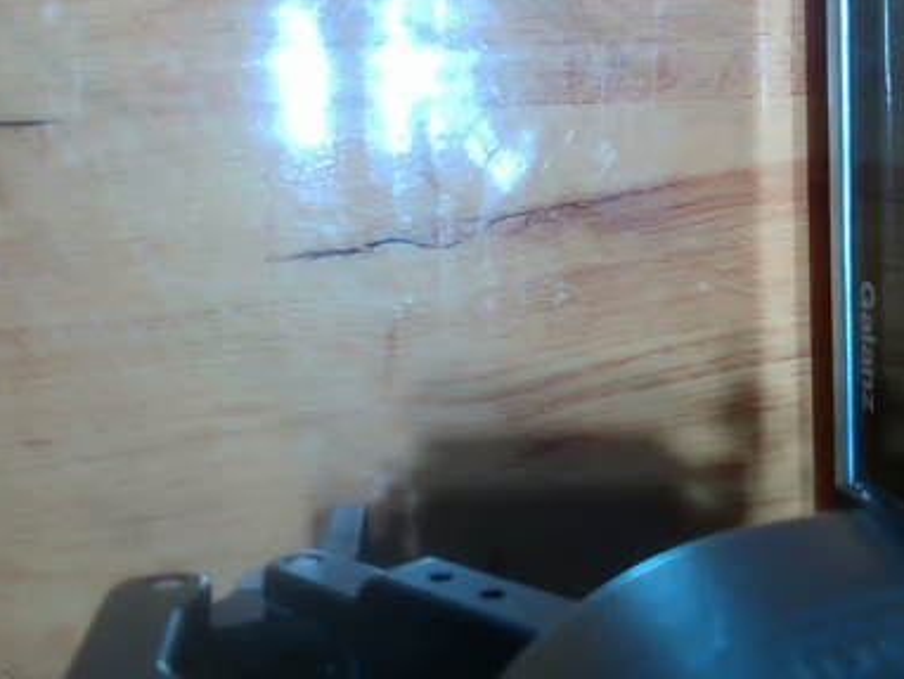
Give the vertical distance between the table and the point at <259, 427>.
0.0 cm.
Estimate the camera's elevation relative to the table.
42.6 cm.
